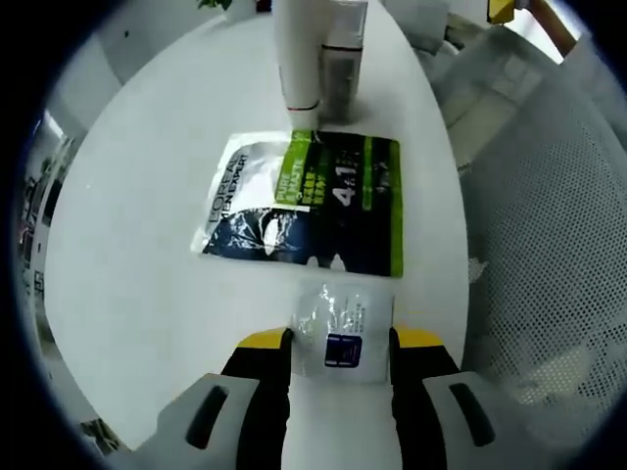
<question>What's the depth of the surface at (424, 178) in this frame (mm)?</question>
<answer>About 159 mm</answer>
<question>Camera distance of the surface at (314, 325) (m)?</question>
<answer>About 0.13 m</answer>
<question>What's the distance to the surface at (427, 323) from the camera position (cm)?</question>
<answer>About 13 cm</answer>
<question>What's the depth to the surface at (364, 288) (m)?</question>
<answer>About 0.13 m</answer>
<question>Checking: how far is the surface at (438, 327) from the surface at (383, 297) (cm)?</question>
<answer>About 5 cm</answer>
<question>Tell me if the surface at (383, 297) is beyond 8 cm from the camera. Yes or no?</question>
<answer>Yes</answer>
